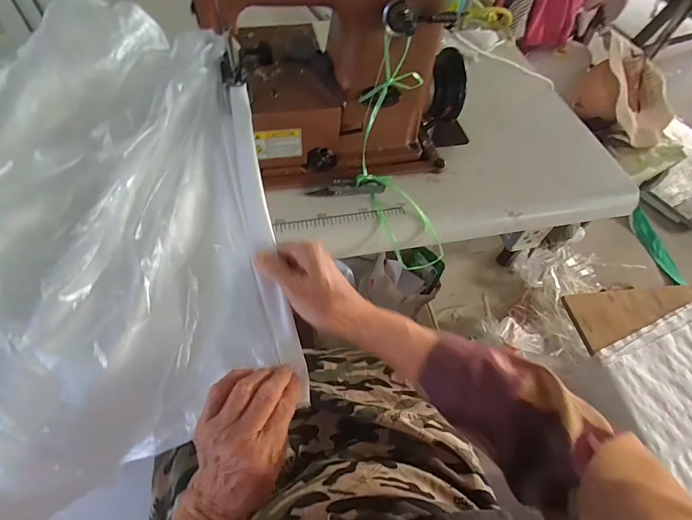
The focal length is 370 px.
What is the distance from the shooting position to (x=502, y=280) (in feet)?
4.409

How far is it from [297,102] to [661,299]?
732mm

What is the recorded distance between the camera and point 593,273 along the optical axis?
4.277 ft

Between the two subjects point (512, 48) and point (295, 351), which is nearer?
point (295, 351)

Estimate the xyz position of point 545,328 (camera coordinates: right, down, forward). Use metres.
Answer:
(0.606, 0.209, 1.126)

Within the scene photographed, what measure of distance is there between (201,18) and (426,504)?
1.694ft

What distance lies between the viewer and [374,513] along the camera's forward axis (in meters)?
0.347

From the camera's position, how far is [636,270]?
52.45 inches

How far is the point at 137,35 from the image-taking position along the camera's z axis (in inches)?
20.40

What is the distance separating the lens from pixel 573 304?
0.652 meters

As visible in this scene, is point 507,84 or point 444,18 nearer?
point 444,18

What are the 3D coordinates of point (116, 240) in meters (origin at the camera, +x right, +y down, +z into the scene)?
(-0.226, -0.019, 0.366)

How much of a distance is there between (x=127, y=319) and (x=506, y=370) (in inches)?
13.38

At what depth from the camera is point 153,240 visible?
358 millimetres

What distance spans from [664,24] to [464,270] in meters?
1.641

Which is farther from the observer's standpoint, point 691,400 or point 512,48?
point 512,48

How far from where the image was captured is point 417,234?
0.463 metres

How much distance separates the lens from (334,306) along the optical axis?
0.324 meters

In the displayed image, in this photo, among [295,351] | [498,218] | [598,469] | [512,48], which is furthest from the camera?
[512,48]

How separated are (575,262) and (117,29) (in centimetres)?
143.4

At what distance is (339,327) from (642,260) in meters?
1.587

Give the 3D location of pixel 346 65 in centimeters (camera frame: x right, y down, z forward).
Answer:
(0.0, -21.9, 41.7)

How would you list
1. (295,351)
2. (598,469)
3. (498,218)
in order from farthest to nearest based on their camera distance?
(498,218) → (295,351) → (598,469)
